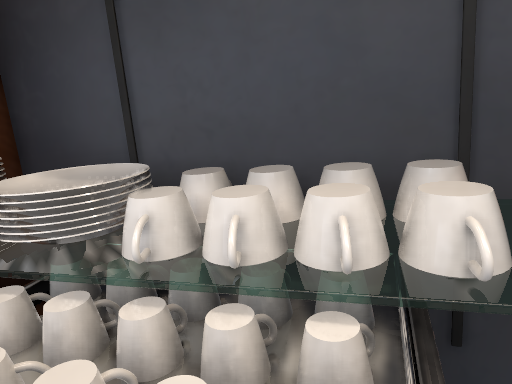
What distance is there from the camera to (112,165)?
58.6 cm

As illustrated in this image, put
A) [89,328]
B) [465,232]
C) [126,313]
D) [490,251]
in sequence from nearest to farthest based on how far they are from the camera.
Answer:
[490,251] < [465,232] < [126,313] < [89,328]

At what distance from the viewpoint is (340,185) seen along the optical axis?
1.192 ft

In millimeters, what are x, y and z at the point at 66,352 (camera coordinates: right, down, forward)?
(-178, 150, 358)

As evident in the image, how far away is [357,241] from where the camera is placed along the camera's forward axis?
0.319 meters

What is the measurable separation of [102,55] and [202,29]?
0.582 ft

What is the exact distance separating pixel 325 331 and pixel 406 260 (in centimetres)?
9.5

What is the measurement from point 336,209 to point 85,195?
0.271m

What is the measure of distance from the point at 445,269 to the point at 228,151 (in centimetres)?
36.6

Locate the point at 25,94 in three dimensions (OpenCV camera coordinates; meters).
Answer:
(-0.404, -0.171, 0.671)

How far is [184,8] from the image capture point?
0.552 metres

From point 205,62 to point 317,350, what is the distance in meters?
0.432

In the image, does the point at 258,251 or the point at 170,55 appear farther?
the point at 170,55

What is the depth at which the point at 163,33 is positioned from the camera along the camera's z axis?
570 mm

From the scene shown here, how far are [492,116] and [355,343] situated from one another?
1.163 ft

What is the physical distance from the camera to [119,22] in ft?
1.924

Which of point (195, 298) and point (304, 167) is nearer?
point (195, 298)

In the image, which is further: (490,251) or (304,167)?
(304,167)

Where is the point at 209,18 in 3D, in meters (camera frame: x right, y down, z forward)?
(-0.066, -0.247, 0.545)

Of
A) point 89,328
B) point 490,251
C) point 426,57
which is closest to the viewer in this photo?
point 490,251

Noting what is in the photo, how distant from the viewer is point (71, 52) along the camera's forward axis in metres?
0.624

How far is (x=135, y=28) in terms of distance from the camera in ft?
1.907

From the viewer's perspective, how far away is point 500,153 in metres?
0.479
